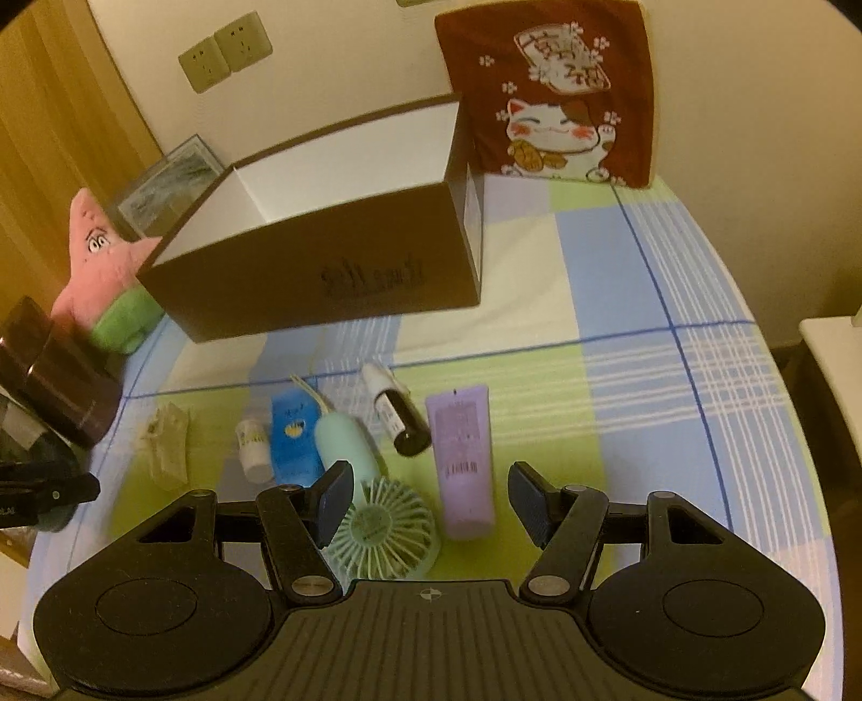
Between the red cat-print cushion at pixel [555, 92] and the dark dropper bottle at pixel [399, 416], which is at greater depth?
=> red cat-print cushion
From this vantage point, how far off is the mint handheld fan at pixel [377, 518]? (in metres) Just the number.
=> 0.212
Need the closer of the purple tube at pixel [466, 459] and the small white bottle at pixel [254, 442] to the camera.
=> purple tube
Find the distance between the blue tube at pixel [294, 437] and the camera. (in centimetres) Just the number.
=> 29.6
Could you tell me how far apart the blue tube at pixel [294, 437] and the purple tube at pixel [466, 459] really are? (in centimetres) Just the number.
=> 14.0
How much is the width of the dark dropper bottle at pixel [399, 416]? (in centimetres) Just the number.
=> 2.6
